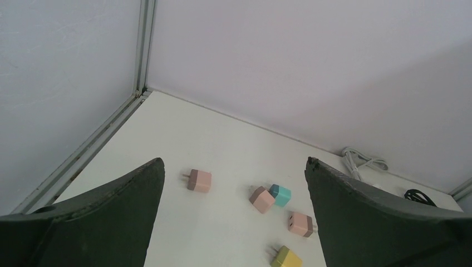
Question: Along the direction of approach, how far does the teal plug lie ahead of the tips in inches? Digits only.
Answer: 6.2

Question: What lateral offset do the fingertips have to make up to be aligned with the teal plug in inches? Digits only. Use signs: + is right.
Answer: +3.9

